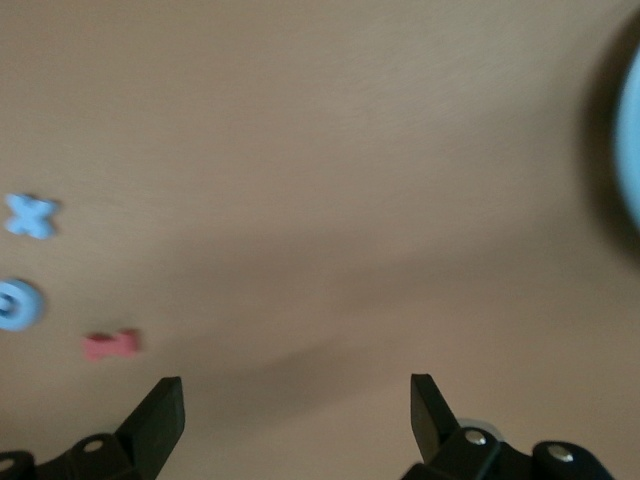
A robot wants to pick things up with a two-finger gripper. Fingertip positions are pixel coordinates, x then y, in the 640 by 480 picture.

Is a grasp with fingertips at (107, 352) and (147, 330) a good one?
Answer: No

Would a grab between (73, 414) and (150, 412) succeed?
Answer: No

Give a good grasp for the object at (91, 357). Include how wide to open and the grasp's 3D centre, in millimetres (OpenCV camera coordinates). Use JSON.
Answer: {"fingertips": [[72, 346], [152, 345]], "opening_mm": 54, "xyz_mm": [-139, 69, 255]}

